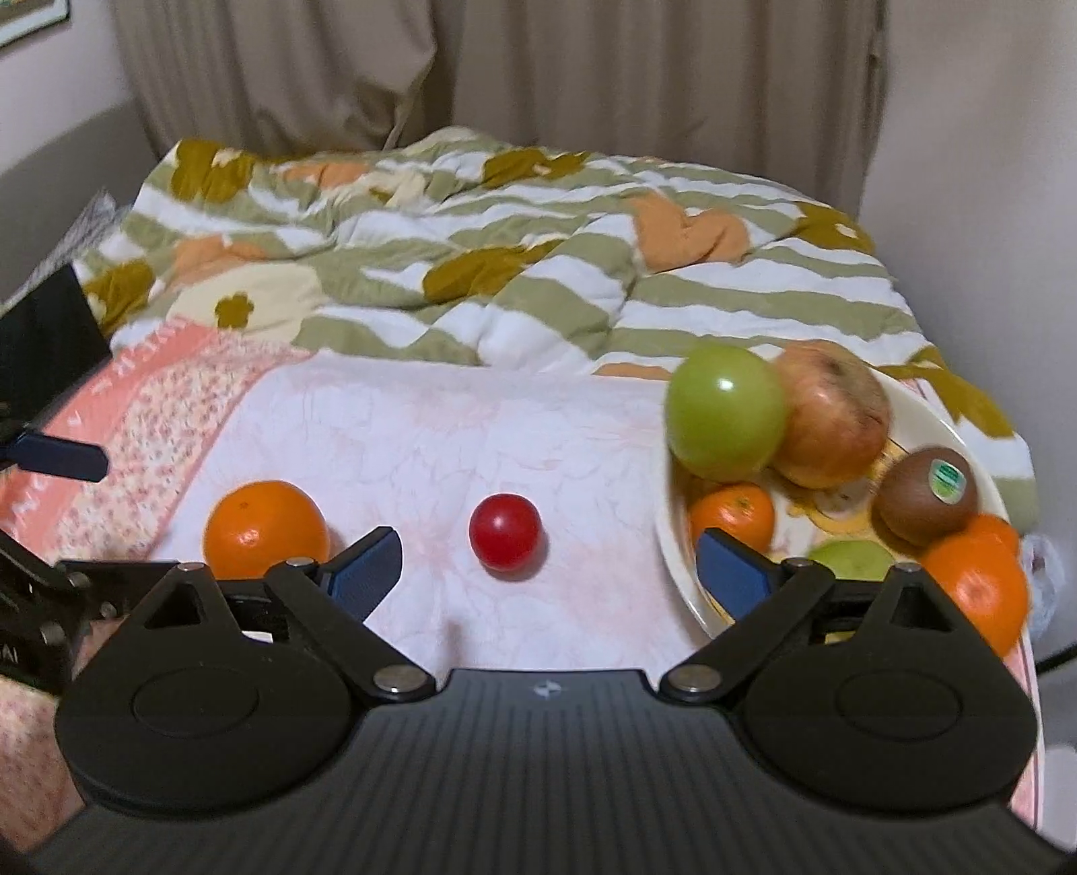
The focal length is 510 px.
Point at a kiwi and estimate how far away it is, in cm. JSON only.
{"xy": [928, 495], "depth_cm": 18.1}
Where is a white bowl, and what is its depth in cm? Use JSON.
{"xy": [680, 573], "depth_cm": 17.3}
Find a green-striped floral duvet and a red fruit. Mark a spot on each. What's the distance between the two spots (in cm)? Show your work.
Green-striped floral duvet: pixel (505, 268), depth ≈ 66.6 cm
Red fruit: pixel (505, 531), depth ≈ 20.2 cm
Offset across the image ≈ 24.8 cm
Depth offset = 66.6 − 20.2 = 46.4 cm
Total distance = √(offset across the image² + depth offset²) = √(24.8² + 46.4²) = 52.6 cm
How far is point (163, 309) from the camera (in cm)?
64.5
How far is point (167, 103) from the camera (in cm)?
99.6
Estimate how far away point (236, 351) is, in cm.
35.2
